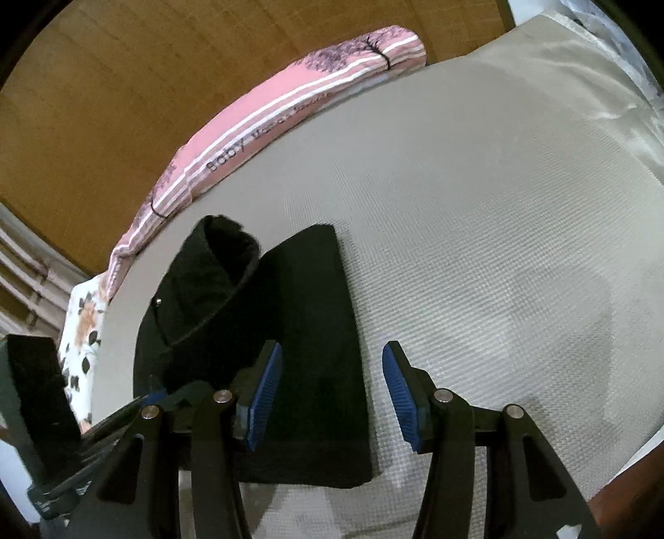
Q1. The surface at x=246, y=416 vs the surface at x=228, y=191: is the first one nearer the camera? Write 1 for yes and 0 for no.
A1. 1

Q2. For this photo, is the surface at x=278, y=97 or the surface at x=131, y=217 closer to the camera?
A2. surface at x=278, y=97

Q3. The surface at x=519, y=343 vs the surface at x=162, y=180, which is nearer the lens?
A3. surface at x=519, y=343

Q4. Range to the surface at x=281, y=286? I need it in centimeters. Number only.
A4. 20.3

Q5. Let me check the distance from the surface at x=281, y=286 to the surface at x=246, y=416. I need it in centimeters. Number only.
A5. 14.3

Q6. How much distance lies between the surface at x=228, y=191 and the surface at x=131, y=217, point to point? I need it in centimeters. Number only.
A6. 60.1

